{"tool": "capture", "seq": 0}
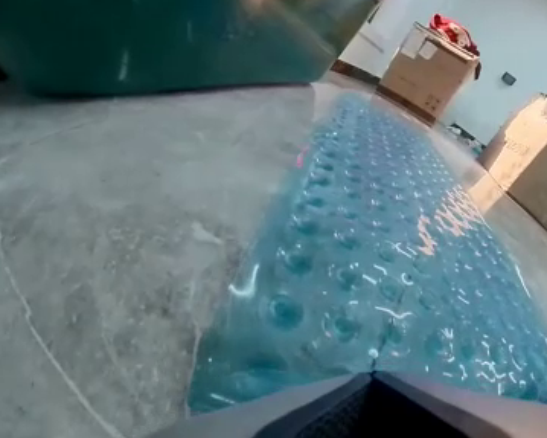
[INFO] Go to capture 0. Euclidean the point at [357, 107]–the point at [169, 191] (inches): 27.7
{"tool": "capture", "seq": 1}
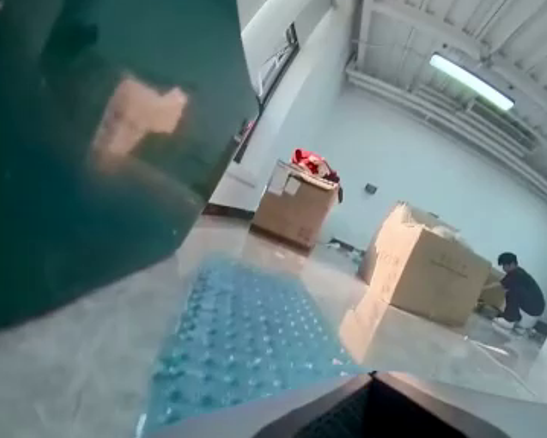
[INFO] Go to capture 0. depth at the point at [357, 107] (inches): 28.1
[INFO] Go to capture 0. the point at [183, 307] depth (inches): 5.3
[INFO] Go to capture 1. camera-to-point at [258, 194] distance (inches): 98.6
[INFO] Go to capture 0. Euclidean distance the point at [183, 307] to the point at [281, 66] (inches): 22.3
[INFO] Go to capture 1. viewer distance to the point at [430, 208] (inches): 125.3
